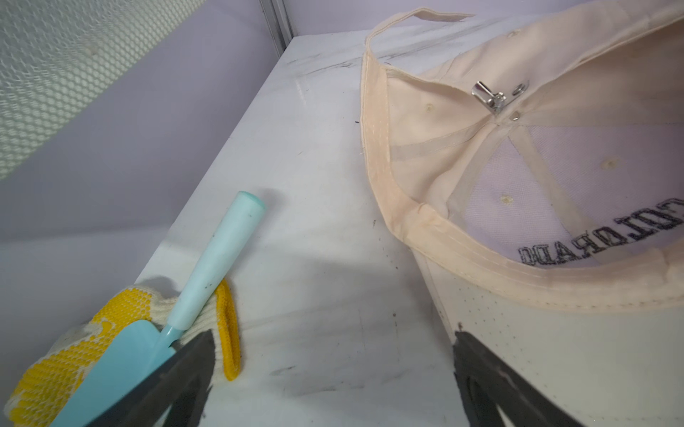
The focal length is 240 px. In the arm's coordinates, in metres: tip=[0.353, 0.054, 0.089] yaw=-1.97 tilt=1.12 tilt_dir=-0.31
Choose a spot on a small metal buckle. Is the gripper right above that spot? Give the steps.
Small metal buckle: at (488, 98)
Spot straight below the gripper: (357, 365)
Error right in the image ≈ 0.103 m
Error up in the image ≈ 0.134 m
Image right, in the arm's axes = (cos(yaw), sin(yaw)) = (cos(-1.97), sin(-1.97)) = (-0.389, -0.921)
Image up, in the arm's axes = (-sin(yaw), cos(yaw)) = (0.921, -0.389)
Move = error right × image right + error up × image up = 0.103 × (-0.389, -0.921) + 0.134 × (0.921, -0.389) = (0.083, -0.147) m
Goal = tip + move = (0.353, 0.054) + (0.083, -0.147) = (0.436, -0.093) m
Distance to move = √(0.083² + (-0.147)²) = 0.169 m
Lined up (within 0.02 m)? 0.169 ≥ 0.02, so no
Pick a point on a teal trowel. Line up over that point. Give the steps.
Teal trowel: at (207, 267)
Spot straight below the gripper: (357, 365)
Error right in the image ≈ -0.099 m
Error up in the image ≈ 0.056 m
Image right, in the arm's axes = (cos(yaw), sin(yaw)) = (cos(-1.97), sin(-1.97)) = (-0.389, -0.921)
Image up, in the arm's axes = (-sin(yaw), cos(yaw)) = (0.921, -0.389)
Move = error right × image right + error up × image up = -0.099 × (-0.389, -0.921) + 0.056 × (0.921, -0.389) = (0.090, 0.069) m
Goal = tip + move = (0.353, 0.054) + (0.090, 0.069) = (0.443, 0.123) m
Distance to move = √(0.090² + 0.069²) = 0.113 m
Lined up before moving (within 0.02 m)? 0.113 ≥ 0.02, so no
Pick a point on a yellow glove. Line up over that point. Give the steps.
Yellow glove: at (73, 351)
Spot straight below the gripper: (357, 365)
Error right in the image ≈ -0.205 m
Error up in the image ≈ 0.011 m
Image right, in the arm's axes = (cos(yaw), sin(yaw)) = (cos(-1.97), sin(-1.97)) = (-0.389, -0.921)
Image up, in the arm's axes = (-sin(yaw), cos(yaw)) = (0.921, -0.389)
Move = error right × image right + error up × image up = -0.205 × (-0.389, -0.921) + 0.011 × (0.921, -0.389) = (0.090, 0.185) m
Goal = tip + move = (0.353, 0.054) + (0.090, 0.185) = (0.443, 0.239) m
Distance to move = √(0.090² + 0.185²) = 0.206 m
Lined up before moving (within 0.02 m)? 0.206 ≥ 0.02, so no
